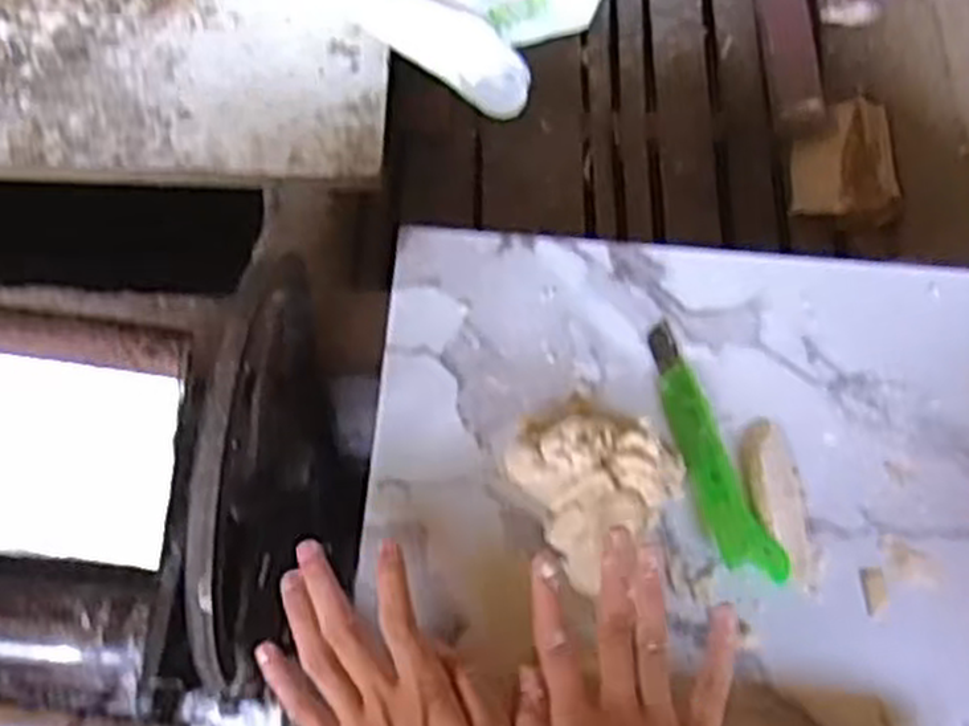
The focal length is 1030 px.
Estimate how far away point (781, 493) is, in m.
0.619
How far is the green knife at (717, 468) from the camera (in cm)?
63.1
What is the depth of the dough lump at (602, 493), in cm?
60.5
